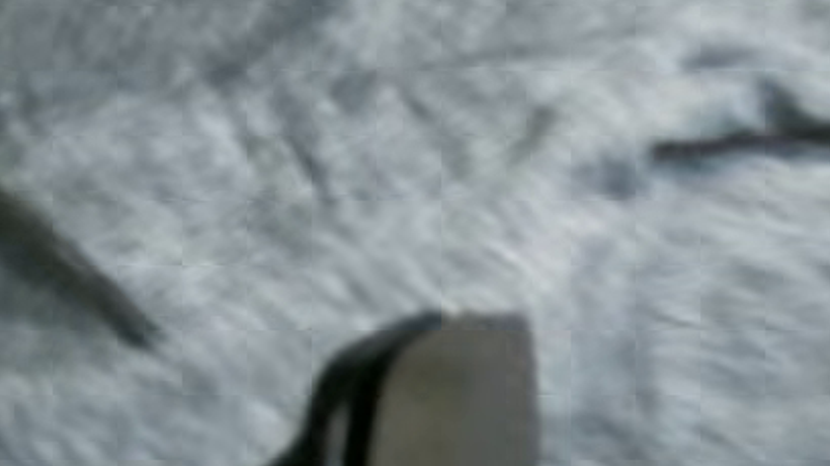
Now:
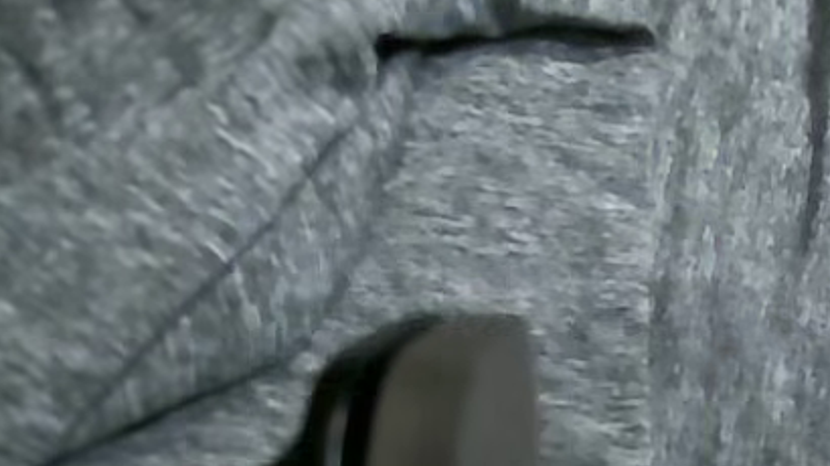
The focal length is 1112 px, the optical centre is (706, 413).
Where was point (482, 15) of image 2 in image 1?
[756, 117]
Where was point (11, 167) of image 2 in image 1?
[282, 262]
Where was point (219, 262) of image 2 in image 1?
hidden
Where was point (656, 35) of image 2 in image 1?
out of view
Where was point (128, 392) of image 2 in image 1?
out of view
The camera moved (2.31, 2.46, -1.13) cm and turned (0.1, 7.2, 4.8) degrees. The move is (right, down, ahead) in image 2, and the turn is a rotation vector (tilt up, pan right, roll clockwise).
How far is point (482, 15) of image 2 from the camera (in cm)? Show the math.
In image 1: (756, 117)
Lens distortion: small
Without the rotation = (756, 117) rotated by (-0.1, -7.2, -4.8) degrees = (591, 121)
Shift in x = 591 − 482 = 109 px
Pixels from centre = 591 − 706 = -115 px
Depth = (focal length × move right − pixels from centre × move ahead) ÷ shift = (1112 × 2.31 − (-115) × (-1.13)) ÷ 109 = (2568.72 − 129.95) ÷ 109 = 2438.77 ÷ 109 = 22.4 cm
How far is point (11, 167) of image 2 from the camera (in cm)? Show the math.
In image 1: (282, 262)
Lens distortion: small
Without the rotation = (282, 262) rotated by (-0.1, -7.2, -4.8) degrees = (101, 299)
Shift in y = 299 − 167 = 132 px
Pixels from centre = 299 − 413 = -114 px
Depth = (focal length × move down − pixels from centre × move ahead) ÷ shift = (1112 × 2.46 − (-114) × (-1.13)) ÷ 132 = (2735.52 − 128.82) ÷ 132 = 2606.7 ÷ 132 = 19.7 cm
